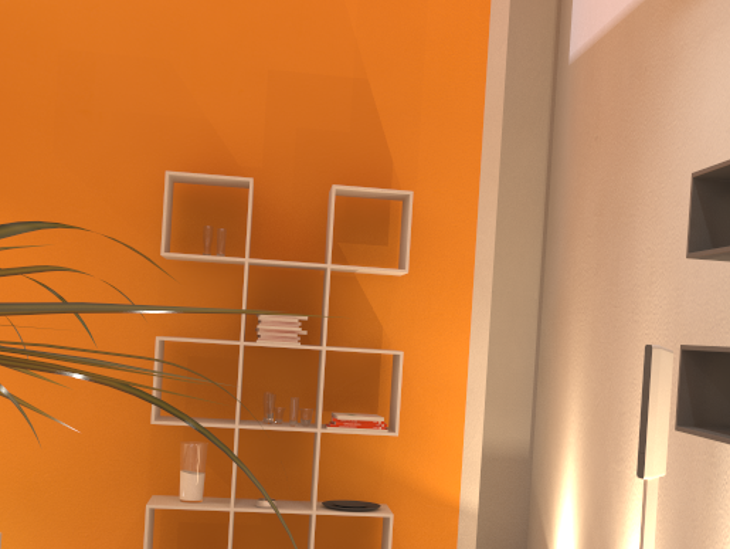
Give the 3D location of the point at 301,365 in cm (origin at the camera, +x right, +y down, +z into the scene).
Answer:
(-33, 47, 652)

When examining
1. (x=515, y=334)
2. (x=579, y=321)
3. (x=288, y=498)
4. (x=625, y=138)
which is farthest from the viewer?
(x=515, y=334)

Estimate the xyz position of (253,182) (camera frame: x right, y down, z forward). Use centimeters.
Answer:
(-53, -44, 616)

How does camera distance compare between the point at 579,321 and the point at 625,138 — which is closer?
the point at 625,138

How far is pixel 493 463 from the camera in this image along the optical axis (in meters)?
7.08

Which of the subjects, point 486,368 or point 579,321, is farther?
point 486,368

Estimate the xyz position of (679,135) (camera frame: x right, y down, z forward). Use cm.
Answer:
(120, -53, 474)

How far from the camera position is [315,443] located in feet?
20.6

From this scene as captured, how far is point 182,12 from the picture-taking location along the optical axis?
6.55 metres

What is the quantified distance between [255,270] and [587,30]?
6.80ft

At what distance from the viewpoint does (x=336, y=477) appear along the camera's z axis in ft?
21.4

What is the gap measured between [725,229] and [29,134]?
388 cm

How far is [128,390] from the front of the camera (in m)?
1.25

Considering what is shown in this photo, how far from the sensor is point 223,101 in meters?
6.54

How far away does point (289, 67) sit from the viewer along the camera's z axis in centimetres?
657

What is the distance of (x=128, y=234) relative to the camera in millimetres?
6477

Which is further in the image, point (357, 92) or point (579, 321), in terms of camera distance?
point (357, 92)

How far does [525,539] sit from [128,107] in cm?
319

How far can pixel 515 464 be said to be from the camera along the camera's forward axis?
709 cm

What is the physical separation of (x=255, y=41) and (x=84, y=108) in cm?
92

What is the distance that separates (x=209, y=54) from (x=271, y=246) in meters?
1.01

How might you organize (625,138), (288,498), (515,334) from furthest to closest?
(515,334) > (288,498) > (625,138)

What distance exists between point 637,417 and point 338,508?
1772mm
